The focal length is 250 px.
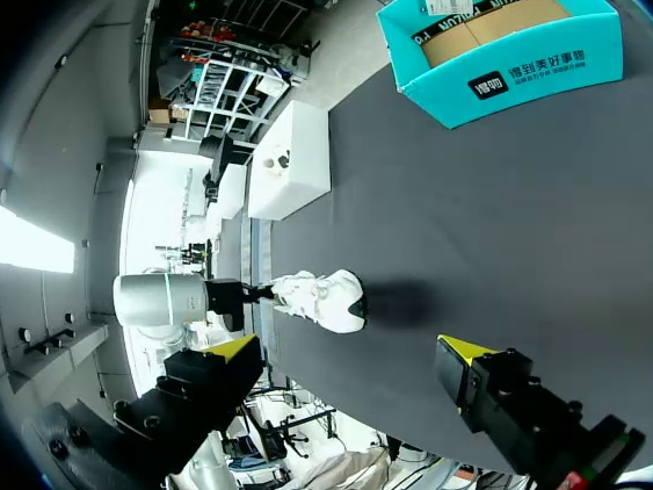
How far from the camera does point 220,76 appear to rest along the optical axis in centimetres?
266.8

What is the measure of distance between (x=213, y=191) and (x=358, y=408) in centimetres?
357.0

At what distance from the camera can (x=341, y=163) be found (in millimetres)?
679

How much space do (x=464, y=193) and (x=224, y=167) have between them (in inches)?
141.32

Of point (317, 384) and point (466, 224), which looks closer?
point (466, 224)

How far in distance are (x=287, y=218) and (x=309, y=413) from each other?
2.350 meters

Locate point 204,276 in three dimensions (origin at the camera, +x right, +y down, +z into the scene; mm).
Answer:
(-2061, 519, 3718)

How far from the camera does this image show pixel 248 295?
1.586ft

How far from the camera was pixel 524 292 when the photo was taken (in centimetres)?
27.2

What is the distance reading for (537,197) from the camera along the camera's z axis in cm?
26.0

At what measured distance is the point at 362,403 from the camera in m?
0.549

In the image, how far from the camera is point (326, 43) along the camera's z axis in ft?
8.205

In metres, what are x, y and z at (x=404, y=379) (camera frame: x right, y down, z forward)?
(0.163, 0.291, 0.450)

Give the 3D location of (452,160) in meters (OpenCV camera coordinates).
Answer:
(0.231, -0.159, 0.390)

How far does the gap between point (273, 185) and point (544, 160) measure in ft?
3.127

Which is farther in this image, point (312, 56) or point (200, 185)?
point (200, 185)

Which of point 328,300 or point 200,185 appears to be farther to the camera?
point 200,185

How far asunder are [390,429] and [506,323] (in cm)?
39.3

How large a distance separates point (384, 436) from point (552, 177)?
1.903m

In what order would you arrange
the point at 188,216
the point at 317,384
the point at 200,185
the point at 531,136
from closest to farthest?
the point at 531,136 → the point at 317,384 → the point at 188,216 → the point at 200,185

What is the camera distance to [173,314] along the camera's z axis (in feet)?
1.216

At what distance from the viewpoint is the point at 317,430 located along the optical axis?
2.132m

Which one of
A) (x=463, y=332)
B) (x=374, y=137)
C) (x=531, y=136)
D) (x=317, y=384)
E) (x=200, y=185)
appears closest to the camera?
(x=531, y=136)
